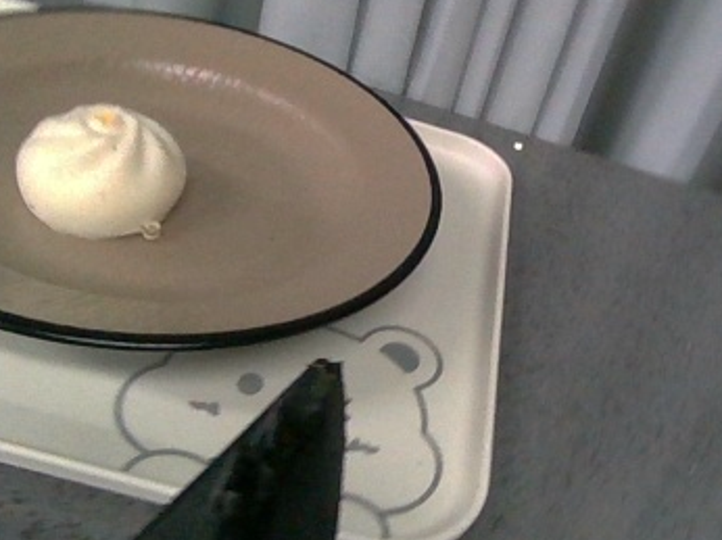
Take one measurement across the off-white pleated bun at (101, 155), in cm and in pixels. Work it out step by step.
True size ~ 5.0 cm
Edges: (98, 239), (103, 105)
Size in the image = sqrt((103 - 98)**2 + (239 - 105)**2) = 134 px
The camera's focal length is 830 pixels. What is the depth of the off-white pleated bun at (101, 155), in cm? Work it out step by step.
Depth = focal length * true size / size in the image = 830 * 5.0 / 134 = 31.0 cm
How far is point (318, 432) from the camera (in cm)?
8.3
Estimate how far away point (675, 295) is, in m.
0.44
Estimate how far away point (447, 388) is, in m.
0.33
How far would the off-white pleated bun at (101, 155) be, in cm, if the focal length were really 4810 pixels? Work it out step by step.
Depth = focal length * true size / size in the image = 4810 * 5.0 / 134 = 179.5 cm
